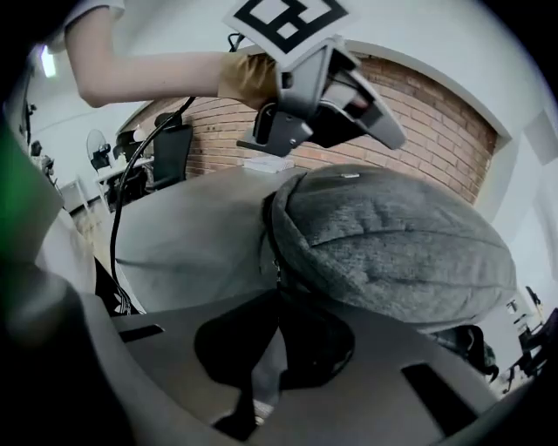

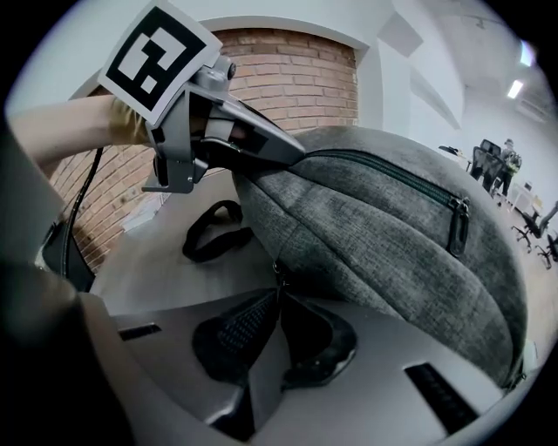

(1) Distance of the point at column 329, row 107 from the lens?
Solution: 59.1 centimetres
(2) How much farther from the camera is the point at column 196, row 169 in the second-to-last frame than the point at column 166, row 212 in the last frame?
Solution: 61.5 centimetres
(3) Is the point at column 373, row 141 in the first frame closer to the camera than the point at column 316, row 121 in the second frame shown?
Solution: yes
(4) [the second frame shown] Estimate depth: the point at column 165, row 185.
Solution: 10.9 centimetres
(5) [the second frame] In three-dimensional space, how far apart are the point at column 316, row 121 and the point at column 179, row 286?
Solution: 90.0 centimetres
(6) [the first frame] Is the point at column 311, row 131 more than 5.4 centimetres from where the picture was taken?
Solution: yes
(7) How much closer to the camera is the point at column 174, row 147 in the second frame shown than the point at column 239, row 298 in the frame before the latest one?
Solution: 5.2 centimetres
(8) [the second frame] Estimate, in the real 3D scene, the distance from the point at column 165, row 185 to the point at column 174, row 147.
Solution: 5.7 centimetres
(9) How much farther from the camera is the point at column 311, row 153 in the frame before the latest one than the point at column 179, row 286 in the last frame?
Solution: 50.5 centimetres
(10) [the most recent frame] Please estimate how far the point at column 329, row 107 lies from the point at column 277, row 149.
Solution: 82.6 centimetres
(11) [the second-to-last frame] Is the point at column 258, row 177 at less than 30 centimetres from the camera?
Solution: no
